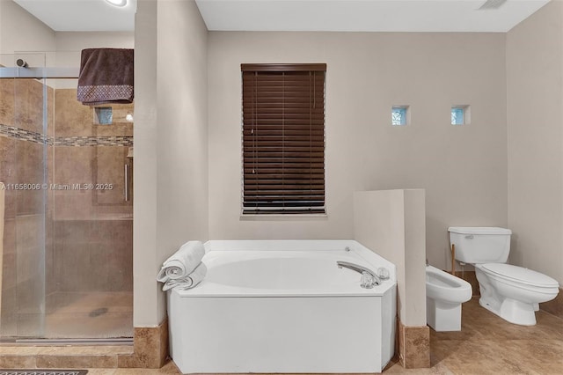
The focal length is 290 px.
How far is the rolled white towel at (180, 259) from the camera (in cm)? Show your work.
Endpoints: (160, 282), (202, 242)
Actual span ≈ 33.9 cm
Span in the image = sqrt((202 - 160)^2 + (282 - 242)^2) = 58 px
Distance from the camera = focal length * actual span / span in the image = 290 * 33.9 / 58 = 169.5 cm
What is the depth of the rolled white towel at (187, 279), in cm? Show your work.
Endpoints: (162, 290), (206, 270)
Actual span ≈ 28.6 cm
Span in the image = sqrt((206 - 162)^2 + (290 - 270)^2) = 48 px
Distance from the camera = focal length * actual span / span in the image = 290 * 28.6 / 48 = 172.8 cm
